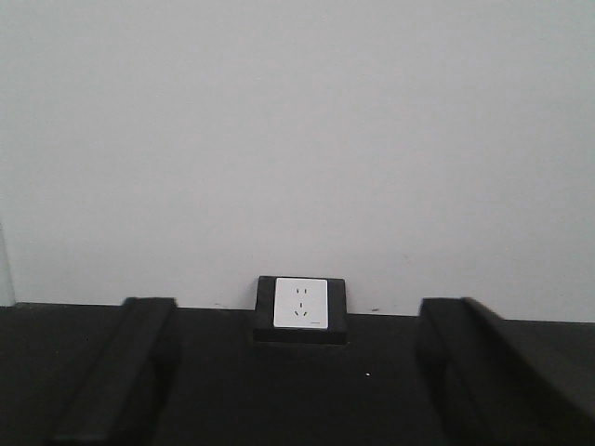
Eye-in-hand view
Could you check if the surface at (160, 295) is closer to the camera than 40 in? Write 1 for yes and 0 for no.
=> 1
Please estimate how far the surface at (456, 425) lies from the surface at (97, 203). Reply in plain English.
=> The surface at (456, 425) and the surface at (97, 203) are 29.1 in apart.
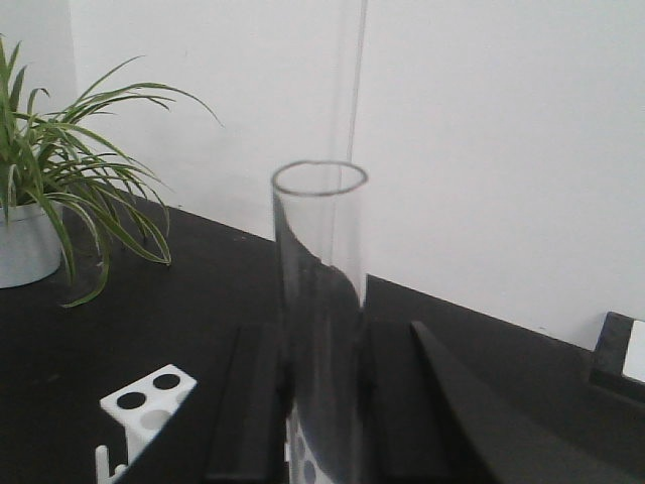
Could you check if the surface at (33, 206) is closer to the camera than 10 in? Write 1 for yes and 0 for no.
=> 0
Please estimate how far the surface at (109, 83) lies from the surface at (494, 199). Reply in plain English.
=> The surface at (109, 83) and the surface at (494, 199) are 34.1 in apart.
